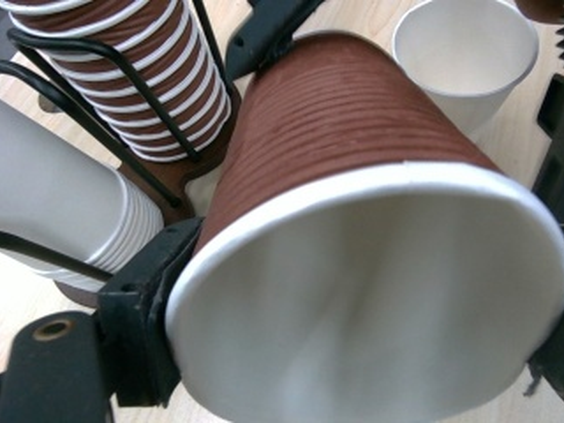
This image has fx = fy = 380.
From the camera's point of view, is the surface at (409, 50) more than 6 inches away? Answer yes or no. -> Yes
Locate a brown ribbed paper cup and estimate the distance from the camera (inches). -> (355, 159), 2.1 inches
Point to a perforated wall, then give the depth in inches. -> Not in this picture
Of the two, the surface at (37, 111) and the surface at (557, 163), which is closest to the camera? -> surface at (557, 163)
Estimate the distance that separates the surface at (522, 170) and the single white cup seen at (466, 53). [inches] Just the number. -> 3.5
